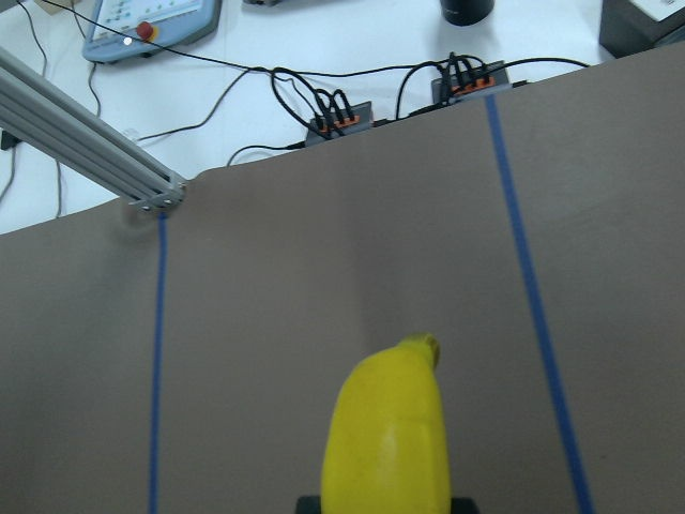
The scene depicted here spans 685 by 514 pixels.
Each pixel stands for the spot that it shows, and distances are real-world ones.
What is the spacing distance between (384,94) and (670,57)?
339mm

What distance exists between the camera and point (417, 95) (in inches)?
25.89

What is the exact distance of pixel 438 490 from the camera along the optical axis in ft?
0.452

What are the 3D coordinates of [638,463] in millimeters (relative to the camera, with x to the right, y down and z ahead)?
(214, 150, 355)

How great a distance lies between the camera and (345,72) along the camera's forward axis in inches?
28.47

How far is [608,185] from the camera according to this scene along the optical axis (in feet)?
1.405

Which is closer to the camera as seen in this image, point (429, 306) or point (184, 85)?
point (429, 306)

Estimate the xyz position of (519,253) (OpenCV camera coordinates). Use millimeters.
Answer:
(156, -2, 437)

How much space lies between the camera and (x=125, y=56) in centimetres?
90.0

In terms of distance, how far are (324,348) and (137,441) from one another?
0.229m

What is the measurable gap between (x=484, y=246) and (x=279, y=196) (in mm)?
233

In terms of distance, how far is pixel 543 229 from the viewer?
43.6 centimetres

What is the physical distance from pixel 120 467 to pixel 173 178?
1.061 ft

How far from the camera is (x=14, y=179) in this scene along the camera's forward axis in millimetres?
938

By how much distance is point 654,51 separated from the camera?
0.452 m

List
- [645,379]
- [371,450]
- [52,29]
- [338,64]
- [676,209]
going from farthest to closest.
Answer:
[52,29], [338,64], [676,209], [645,379], [371,450]

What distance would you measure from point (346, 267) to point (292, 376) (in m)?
0.119

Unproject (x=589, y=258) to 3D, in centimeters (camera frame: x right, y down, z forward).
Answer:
(20.7, 0.3, 41.5)

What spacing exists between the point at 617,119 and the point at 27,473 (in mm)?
720

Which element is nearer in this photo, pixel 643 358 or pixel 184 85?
pixel 643 358

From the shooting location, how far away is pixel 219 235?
56.8cm

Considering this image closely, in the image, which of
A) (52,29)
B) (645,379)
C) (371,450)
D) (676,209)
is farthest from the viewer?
(52,29)

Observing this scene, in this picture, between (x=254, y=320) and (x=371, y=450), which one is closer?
(x=371, y=450)
